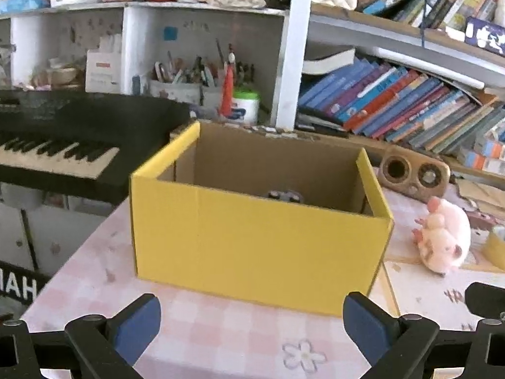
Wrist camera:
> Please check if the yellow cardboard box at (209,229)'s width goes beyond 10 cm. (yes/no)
Yes
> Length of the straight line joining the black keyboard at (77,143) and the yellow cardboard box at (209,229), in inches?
18.3 in
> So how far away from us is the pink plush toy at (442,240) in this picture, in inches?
16.2 in
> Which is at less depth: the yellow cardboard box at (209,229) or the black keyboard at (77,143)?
The yellow cardboard box
